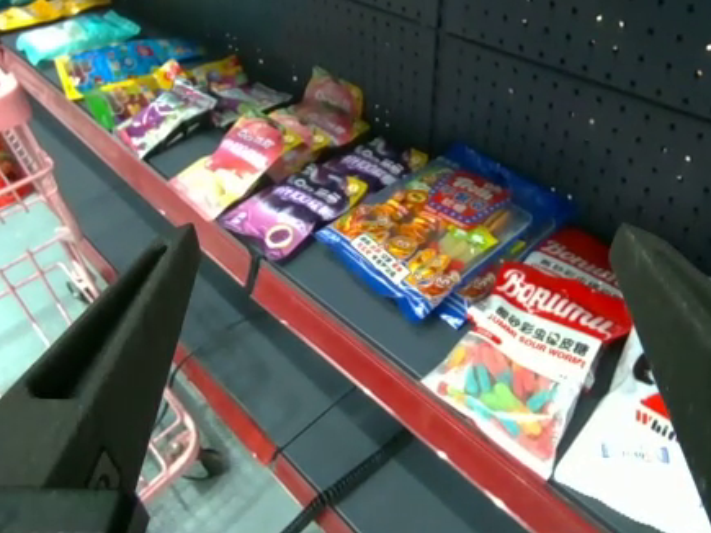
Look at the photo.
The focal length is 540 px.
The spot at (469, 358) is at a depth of 45.8 cm.
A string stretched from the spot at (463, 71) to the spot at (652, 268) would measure 56.6 cm.
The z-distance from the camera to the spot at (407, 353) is 49.0 cm.
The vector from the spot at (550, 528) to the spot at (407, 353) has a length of 17.7 cm.
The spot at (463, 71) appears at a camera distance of 62.4 cm.
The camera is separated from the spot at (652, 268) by 11.1 cm.
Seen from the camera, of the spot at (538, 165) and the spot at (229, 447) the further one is the spot at (229, 447).
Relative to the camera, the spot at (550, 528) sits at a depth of 41.0 cm.
